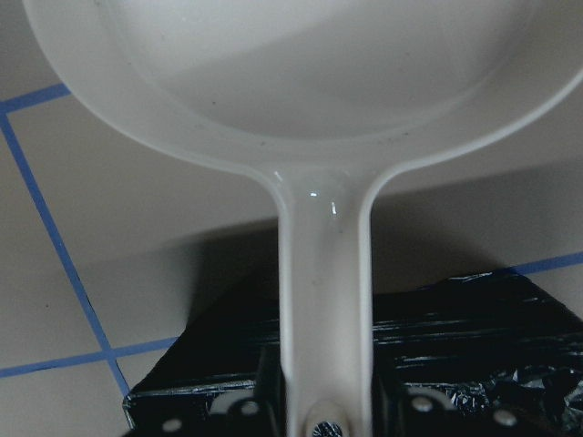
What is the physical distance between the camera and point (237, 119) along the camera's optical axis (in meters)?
0.196

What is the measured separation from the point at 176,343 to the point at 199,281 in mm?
55

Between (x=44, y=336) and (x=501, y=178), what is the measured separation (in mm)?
428

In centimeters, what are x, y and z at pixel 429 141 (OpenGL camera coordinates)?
(5.6, 3.2, -17.4)

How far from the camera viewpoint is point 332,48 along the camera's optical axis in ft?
0.637

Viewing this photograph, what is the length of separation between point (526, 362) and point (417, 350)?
62 millimetres

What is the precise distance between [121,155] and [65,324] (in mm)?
176

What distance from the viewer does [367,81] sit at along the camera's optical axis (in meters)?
0.193

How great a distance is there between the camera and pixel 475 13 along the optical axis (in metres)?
0.182

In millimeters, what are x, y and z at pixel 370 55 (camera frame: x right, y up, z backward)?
(35, 75, -192)

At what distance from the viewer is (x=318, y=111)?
0.638 ft

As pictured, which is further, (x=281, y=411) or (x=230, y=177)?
(x=230, y=177)

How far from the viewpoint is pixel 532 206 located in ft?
1.071

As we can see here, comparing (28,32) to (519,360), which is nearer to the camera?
(519,360)

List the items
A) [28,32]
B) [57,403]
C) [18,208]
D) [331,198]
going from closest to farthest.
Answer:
1. [331,198]
2. [28,32]
3. [18,208]
4. [57,403]

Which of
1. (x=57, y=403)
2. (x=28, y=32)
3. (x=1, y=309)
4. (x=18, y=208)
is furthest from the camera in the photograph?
(x=57, y=403)

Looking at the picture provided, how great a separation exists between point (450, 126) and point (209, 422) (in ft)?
0.479

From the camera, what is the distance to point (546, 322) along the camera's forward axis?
0.263m

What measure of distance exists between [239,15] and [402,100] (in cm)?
8.4

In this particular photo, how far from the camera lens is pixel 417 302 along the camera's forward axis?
0.326 metres

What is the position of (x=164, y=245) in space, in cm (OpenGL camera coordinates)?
(-11.0, -2.2, -36.2)

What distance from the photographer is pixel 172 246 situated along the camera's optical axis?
362 mm

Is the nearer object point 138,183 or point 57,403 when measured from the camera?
point 138,183
